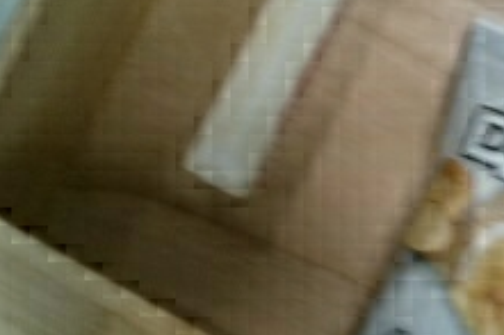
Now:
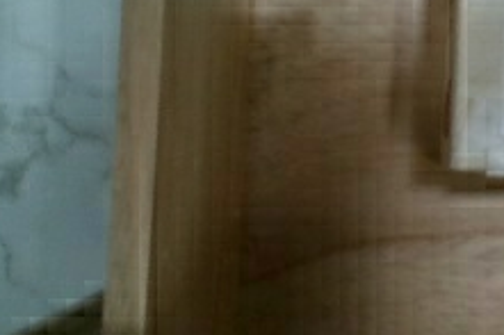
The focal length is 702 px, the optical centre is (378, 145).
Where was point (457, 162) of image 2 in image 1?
[188, 166]
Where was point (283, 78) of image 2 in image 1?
[141, 82]
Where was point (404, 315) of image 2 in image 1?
[144, 245]
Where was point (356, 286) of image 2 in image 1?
[126, 216]
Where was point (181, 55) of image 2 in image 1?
[46, 48]
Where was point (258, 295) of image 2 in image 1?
[70, 196]
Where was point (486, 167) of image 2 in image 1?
[201, 175]
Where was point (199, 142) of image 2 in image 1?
[47, 94]
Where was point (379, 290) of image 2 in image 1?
[137, 224]
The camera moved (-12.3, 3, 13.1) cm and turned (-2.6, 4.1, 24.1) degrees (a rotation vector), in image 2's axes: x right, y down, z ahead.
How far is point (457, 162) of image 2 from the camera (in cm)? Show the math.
In image 1: (188, 166)
Lens distortion: small
Without the rotation = (188, 166) rotated by (2.6, -4.1, -24.1) degrees = (154, 223)
Shift in x = 154 - 457 = -303 px
Pixels from centre = 154 - 378 = -224 px
Depth = (focal length × move right - pixels from centre × move ahead) / shift = (702 × (-12.3) - (-224) × 13.1) / (-303) = (-8634.6 - (-2934.4)) / (-303) = -5700.2 / (-303) = 18.8 cm
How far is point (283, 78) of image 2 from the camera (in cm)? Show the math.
In image 1: (141, 82)
Lens distortion: small
Without the rotation = (141, 82) rotated by (2.6, -4.1, -24.1) degrees = (72, 165)
Shift in x = 72 - 283 = -211 px
Pixels from centre = 72 - 378 = -306 px
Depth = (focal length × move right - pixels from centre × move ahead) / shift = (702 × (-12.3) - (-306) × 13.1) / (-211) = (-8634.6 - (-4008.6)) / (-211) = -4626 / (-211) = 21.9 cm
